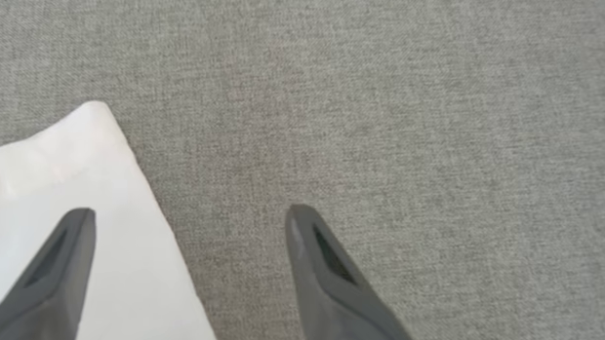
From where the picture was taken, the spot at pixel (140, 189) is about 5.5 inches away.
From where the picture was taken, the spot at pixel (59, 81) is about 6.0 inches away.
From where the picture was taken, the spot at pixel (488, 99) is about 6.7 inches away.
